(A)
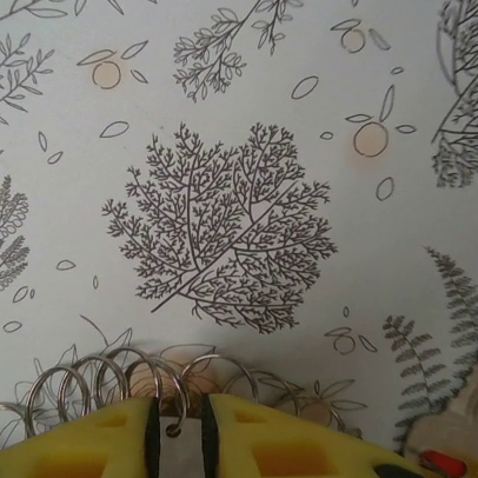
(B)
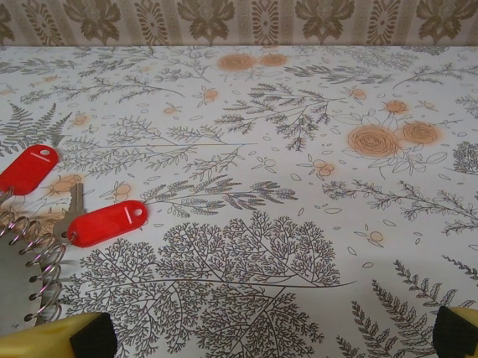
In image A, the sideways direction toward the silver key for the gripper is right.
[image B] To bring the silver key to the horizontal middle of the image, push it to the right.
